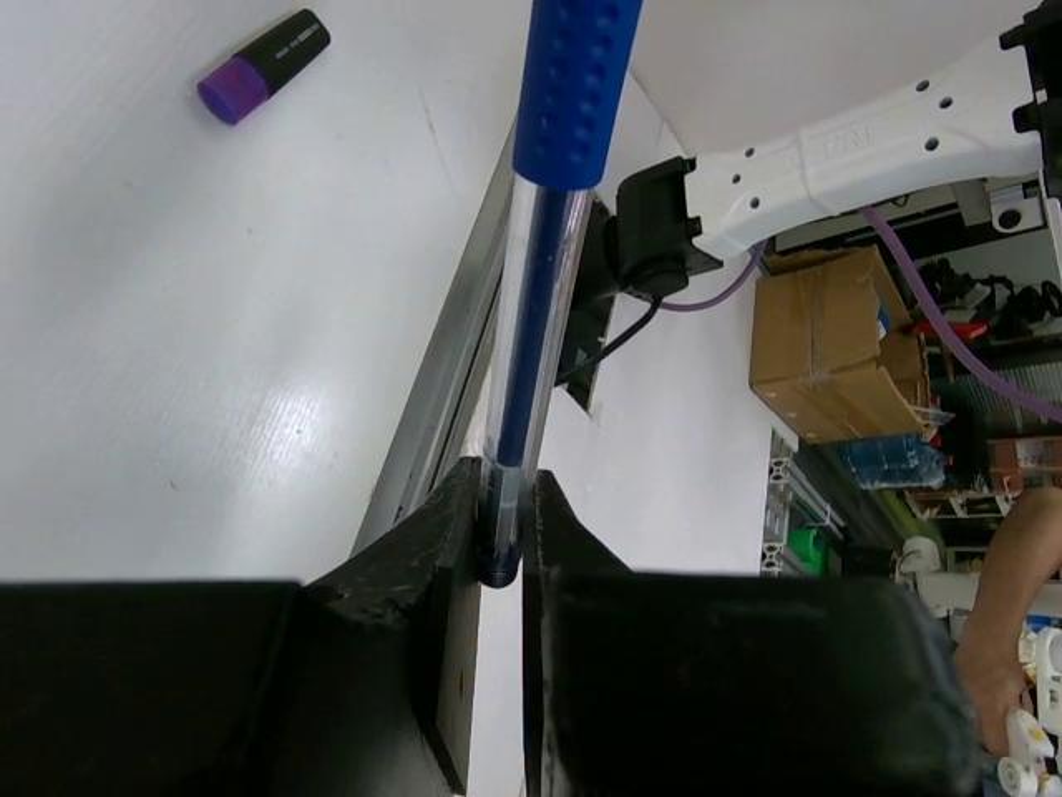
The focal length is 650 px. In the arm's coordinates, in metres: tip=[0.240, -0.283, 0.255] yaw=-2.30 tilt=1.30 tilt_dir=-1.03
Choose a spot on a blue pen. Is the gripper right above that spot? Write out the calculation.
Blue pen: pixel (581, 40)
Spot straight below the gripper: (148, 533)
Gap right in the image ≈ -0.064 m, ignoring height (the point only appears right of the landing spot because of the viewpoint)
Gap up in the image ≈ 0.026 m
Image right, in the arm's axes = (cos(yaw), sin(yaw)) = (cos(-2.30), sin(-2.30)) = (-0.666, -0.746)
Image up, in the arm's axes = (-sin(yaw), cos(yaw)) = (0.746, -0.666)
Move = gap right × image right + gap up × image up = -0.064 × (-0.666, -0.746) + 0.026 × (0.746, -0.666) = (0.062, 0.030) m
Target = tip + move = (0.240, -0.283) + (0.062, 0.030) = (0.302, -0.253) m
Length of the move = √(0.062² + 0.030²) = 0.069 m
Lined up (within 0.02 m)? 0.069 ≥ 0.02, so no
